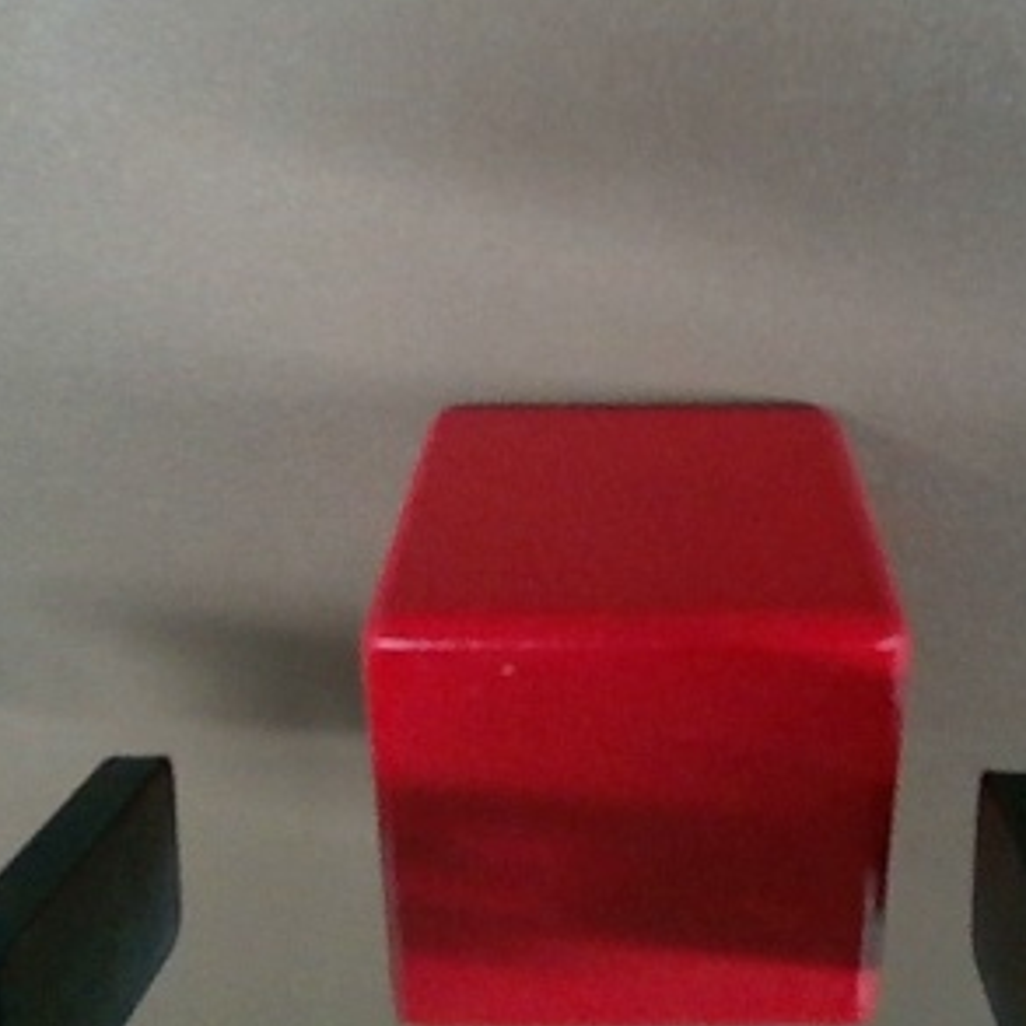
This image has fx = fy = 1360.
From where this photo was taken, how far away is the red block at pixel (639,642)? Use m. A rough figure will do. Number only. 0.12
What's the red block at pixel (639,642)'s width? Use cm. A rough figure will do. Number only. 5
